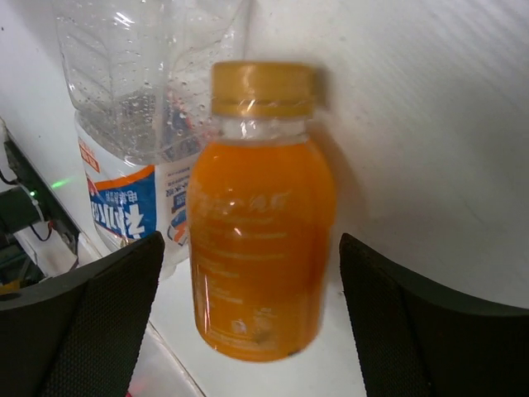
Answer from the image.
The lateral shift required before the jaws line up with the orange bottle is 0.5 cm to the right.
